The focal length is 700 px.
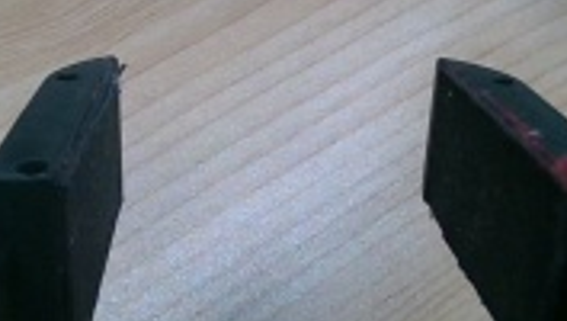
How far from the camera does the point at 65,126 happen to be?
0.081 m

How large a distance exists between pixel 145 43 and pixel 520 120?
0.106 metres

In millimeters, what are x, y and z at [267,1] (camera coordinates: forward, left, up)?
(181, 4, 42)

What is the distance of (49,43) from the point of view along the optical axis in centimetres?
16.5

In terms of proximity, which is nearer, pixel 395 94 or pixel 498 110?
pixel 498 110

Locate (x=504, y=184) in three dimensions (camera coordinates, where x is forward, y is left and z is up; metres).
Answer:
(0.085, -0.025, -0.003)

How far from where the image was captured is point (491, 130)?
86mm

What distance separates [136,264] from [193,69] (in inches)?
2.06

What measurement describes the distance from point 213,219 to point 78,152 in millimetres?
66

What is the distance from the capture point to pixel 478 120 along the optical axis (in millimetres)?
90

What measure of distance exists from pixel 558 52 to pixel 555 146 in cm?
10.9

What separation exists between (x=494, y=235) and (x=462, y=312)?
5.2cm

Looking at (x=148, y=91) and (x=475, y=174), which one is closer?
(x=475, y=174)

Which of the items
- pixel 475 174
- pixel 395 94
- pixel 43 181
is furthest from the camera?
pixel 395 94

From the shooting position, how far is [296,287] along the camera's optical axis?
13.5 centimetres

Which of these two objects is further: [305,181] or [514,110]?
[305,181]

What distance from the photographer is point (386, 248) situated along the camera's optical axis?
142 millimetres

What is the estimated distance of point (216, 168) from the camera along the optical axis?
0.149 metres

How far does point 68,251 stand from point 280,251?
2.71 inches

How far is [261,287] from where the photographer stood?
0.134m

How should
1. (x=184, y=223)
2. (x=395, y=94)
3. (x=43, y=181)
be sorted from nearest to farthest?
(x=43, y=181) < (x=184, y=223) < (x=395, y=94)

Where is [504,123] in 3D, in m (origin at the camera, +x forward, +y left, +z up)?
(0.085, -0.026, 0.005)

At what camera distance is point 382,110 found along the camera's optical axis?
162 millimetres
